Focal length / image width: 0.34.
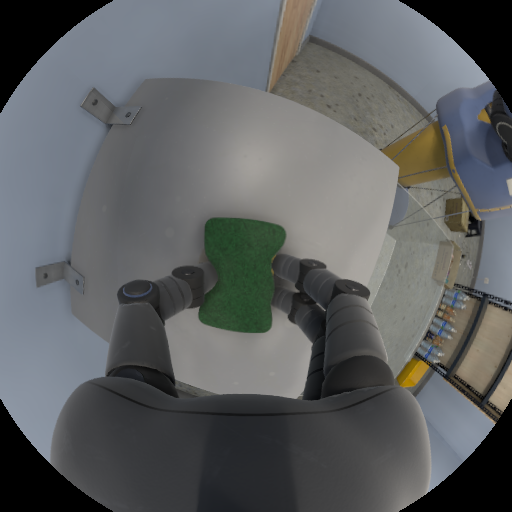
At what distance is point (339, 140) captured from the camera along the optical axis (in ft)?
0.511

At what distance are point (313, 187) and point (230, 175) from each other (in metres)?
0.083

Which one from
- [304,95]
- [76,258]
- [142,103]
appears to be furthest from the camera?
[304,95]

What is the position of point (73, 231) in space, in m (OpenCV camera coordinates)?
(-0.275, -0.037, 0.162)

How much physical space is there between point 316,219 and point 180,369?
0.801 feet

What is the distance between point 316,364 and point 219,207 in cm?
14.8

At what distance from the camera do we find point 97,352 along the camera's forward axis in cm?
26.3

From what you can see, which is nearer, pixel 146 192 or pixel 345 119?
pixel 146 192

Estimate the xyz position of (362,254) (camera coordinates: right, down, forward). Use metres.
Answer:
(0.120, -0.002, 0.174)

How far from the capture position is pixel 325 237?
169 millimetres

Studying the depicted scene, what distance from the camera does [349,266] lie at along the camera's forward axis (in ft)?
0.574

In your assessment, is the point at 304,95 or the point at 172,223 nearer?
the point at 172,223

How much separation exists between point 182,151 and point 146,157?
0.148ft

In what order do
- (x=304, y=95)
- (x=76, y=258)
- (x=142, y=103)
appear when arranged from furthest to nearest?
1. (x=304, y=95)
2. (x=76, y=258)
3. (x=142, y=103)

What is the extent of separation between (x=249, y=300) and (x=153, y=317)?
0.271ft

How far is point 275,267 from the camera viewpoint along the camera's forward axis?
0.465 feet

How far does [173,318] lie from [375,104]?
205.1cm

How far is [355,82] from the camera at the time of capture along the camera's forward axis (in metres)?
0.889

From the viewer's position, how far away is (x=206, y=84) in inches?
5.41

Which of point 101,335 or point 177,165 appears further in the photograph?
point 101,335

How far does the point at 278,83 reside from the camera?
2.923ft

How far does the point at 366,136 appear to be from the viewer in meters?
0.977

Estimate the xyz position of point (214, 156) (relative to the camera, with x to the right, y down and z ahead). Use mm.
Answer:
(-41, -99, 153)
